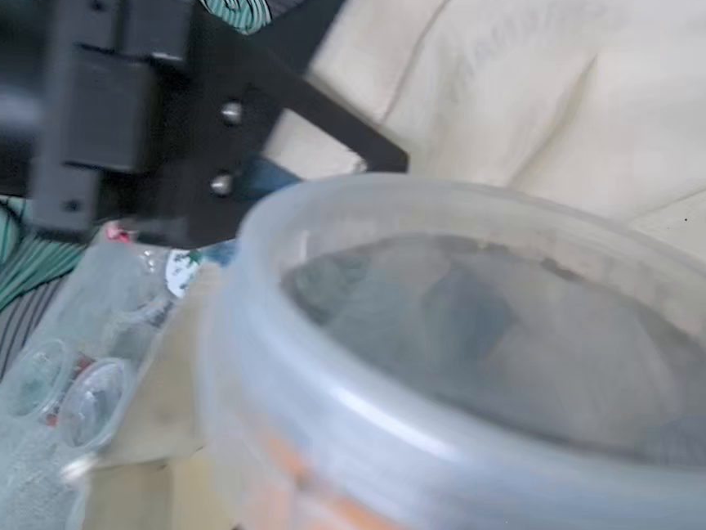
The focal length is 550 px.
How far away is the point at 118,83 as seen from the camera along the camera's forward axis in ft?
0.500

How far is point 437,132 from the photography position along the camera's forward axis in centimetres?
22.1

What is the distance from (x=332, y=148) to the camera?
0.201 m

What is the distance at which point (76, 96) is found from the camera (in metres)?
0.151

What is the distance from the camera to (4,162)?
0.174 m

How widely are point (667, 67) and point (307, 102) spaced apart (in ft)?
0.470

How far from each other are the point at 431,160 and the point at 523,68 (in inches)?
2.07

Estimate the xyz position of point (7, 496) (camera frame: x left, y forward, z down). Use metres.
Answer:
(0.302, 0.558, 0.191)

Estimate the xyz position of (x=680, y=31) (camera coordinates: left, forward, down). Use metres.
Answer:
(-0.127, 0.193, -0.084)

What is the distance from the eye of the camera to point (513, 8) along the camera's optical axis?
0.669ft

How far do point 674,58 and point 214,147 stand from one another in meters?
0.176

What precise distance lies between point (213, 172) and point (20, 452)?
0.510 meters

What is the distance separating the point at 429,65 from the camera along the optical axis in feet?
0.690

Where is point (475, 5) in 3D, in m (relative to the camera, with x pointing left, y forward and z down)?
(-0.048, 0.204, -0.094)

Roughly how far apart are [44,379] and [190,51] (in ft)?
1.736

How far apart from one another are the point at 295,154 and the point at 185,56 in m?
0.047

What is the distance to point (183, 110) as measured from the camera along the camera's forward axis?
17.7 centimetres

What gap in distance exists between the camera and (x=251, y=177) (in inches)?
7.50
